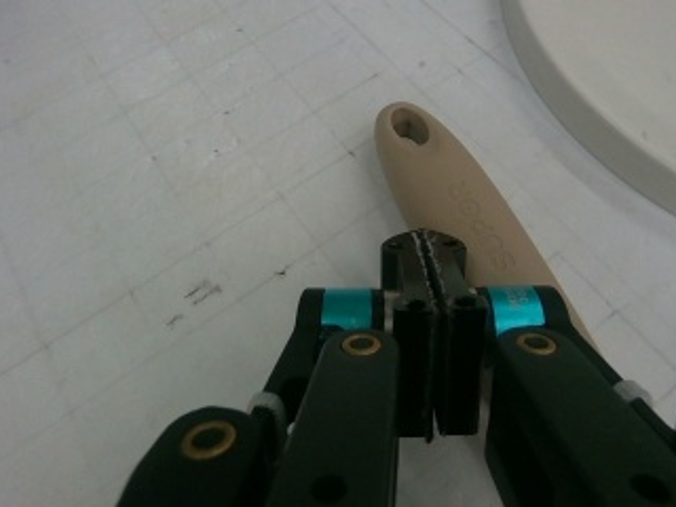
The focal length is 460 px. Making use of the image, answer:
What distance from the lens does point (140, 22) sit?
0.547ft

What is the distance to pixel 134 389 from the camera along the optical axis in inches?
4.37

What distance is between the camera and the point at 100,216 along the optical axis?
5.25 inches

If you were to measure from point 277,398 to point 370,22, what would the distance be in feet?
0.428

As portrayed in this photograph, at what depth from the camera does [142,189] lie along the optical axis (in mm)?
135

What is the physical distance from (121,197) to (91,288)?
2.8cm

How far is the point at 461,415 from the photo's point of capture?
2.90 inches

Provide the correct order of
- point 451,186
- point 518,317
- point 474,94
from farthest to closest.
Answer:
point 474,94 → point 451,186 → point 518,317

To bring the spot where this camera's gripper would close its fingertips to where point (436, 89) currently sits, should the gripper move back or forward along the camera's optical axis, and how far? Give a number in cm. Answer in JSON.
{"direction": "forward", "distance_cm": 2.5}

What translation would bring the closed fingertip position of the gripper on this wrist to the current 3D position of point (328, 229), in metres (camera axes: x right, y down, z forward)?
(-0.019, -0.013, 0.010)

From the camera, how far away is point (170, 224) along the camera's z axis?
0.423 ft

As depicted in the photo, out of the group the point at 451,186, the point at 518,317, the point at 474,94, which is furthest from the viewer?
the point at 474,94

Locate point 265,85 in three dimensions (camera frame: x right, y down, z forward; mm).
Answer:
(-23, -53, 146)

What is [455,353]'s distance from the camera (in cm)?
7.1

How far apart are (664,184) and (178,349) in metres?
0.126

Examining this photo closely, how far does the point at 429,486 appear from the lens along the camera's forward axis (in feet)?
0.306

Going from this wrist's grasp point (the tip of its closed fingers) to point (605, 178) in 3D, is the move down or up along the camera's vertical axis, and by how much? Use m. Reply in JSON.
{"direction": "up", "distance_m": 0.026}

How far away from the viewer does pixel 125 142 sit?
0.144 m

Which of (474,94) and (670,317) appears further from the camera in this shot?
(474,94)

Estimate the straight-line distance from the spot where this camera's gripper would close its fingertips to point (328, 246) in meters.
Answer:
0.023

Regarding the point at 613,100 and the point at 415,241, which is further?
the point at 613,100

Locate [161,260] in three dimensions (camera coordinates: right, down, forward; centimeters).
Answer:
(-4.6, 0.2, 12.5)

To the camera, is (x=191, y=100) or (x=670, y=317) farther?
(x=191, y=100)

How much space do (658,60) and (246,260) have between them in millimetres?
120

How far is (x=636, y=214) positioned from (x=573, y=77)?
0.133 feet

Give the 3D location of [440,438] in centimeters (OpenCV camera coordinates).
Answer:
(2.1, 3.9, 9.4)

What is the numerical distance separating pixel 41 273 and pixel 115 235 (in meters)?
0.021
